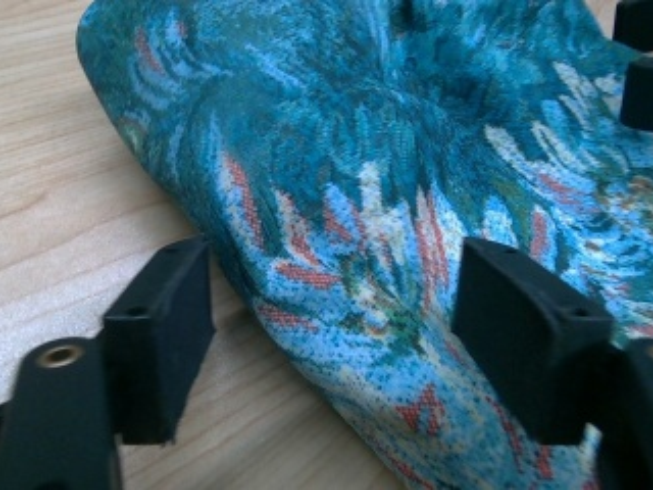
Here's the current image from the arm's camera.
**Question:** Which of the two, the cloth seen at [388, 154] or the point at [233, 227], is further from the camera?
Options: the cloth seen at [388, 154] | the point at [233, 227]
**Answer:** the cloth seen at [388, 154]

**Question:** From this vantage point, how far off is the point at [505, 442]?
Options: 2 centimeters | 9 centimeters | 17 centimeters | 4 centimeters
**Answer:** 9 centimeters

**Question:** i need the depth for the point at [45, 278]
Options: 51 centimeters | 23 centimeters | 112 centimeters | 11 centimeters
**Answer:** 11 centimeters

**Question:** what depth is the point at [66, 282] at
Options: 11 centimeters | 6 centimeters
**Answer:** 11 centimeters

